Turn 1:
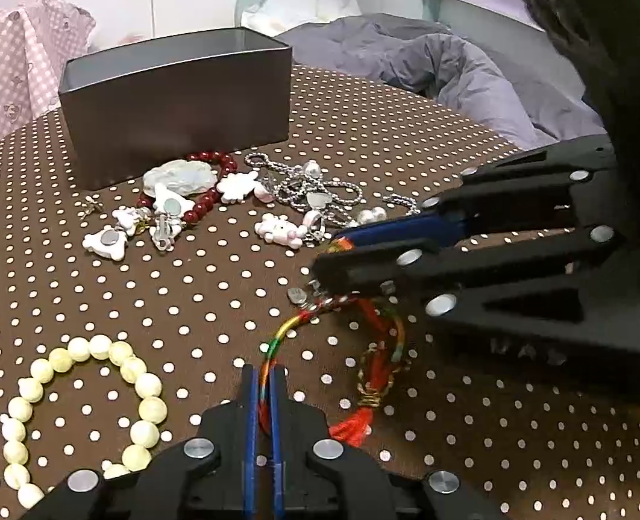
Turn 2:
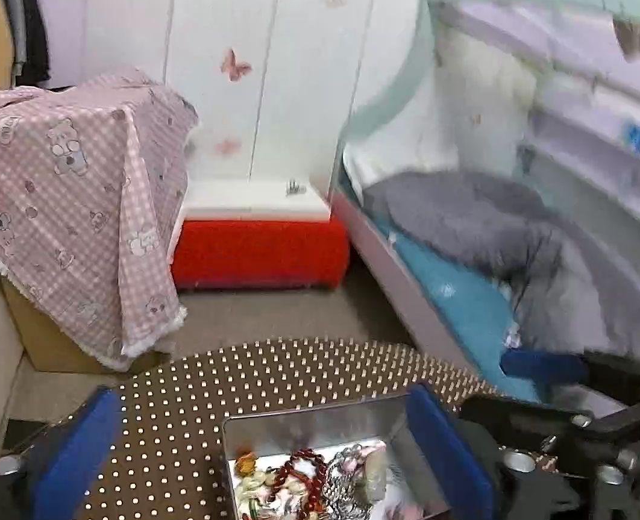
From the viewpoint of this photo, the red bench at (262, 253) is 55.1 in away.
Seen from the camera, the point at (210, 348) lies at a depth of 48.5 in.
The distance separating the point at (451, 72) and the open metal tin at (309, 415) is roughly 70.9 in.
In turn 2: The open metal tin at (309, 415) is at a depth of 8.9 in.
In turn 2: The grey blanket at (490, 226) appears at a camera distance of 46.8 in.
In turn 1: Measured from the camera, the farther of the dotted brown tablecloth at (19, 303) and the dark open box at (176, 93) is the dark open box.
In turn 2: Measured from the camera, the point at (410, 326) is 44.1 in away.
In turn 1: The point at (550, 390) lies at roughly 5.4 in from the camera.
